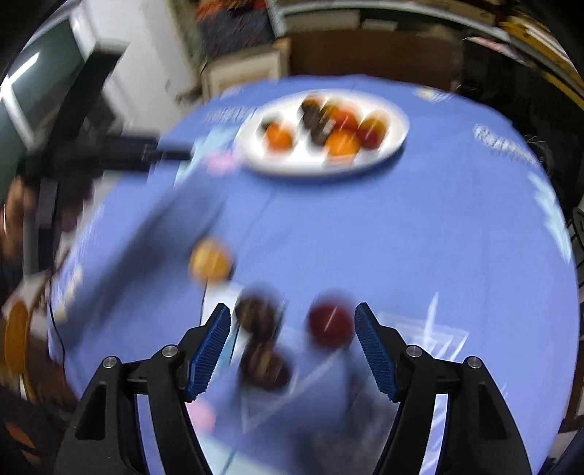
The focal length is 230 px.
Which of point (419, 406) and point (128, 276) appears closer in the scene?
point (419, 406)

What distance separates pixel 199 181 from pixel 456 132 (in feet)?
1.438

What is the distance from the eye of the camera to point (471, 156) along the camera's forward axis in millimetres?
236

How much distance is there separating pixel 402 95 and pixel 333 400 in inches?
22.13

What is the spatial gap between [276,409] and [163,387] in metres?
0.126

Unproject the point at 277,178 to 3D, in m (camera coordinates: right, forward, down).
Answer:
(-0.021, 0.281, -0.091)

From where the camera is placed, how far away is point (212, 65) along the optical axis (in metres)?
1.000

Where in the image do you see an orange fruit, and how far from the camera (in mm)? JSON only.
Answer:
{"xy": [210, 261], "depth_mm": 196}

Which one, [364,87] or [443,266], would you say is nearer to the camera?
[443,266]

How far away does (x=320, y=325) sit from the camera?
5.73 inches

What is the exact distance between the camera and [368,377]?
14.5 cm

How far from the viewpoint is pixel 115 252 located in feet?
0.919

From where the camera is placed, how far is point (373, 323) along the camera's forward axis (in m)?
0.092

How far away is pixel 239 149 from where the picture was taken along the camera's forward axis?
0.280m

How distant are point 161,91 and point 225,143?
3.937ft

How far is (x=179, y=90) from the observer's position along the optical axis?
105.7 centimetres

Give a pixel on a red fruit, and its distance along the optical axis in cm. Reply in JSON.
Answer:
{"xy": [330, 325], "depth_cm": 14.3}

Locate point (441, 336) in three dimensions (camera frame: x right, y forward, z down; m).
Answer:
(0.121, 0.145, 0.072)
